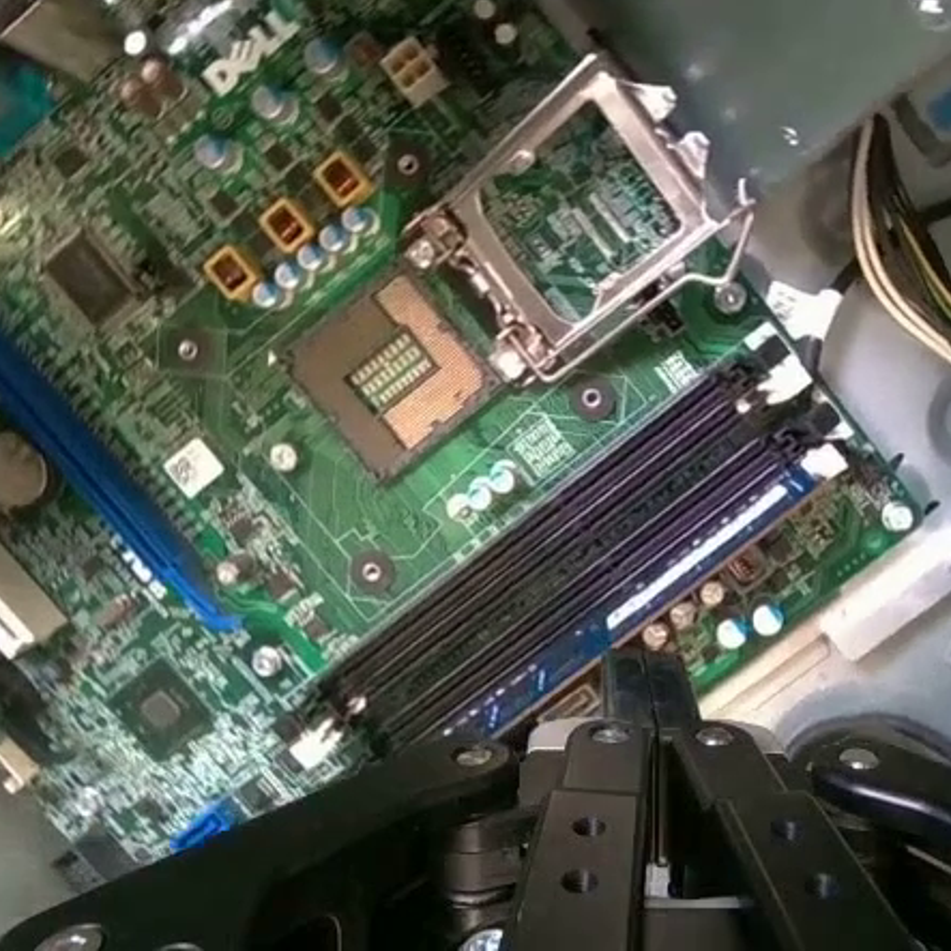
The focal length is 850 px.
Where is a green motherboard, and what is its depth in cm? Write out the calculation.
Location: (132, 243)
Edge pixels: (33, 576), (546, 24)
Span in the image = √((546 - 33)² + (576 - 24)²) = 754 px
Actual span ≈ 19.8 cm
Depth = focal length · actual span / span in the image = 850 · 19.8 / 754 = 22.3 cm
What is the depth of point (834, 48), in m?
0.112
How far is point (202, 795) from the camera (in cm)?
23.5
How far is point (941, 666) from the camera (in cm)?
24.1
